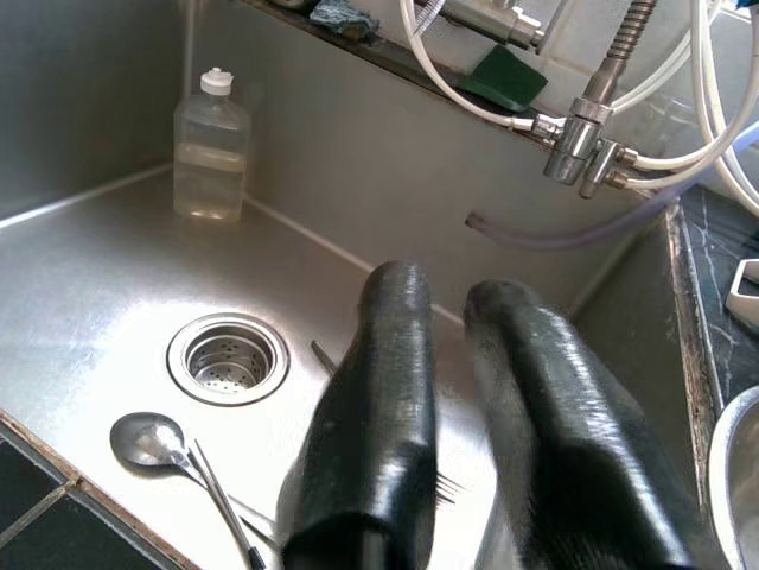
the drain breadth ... 10.8 centimeters.
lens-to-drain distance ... 46.4 centimeters.
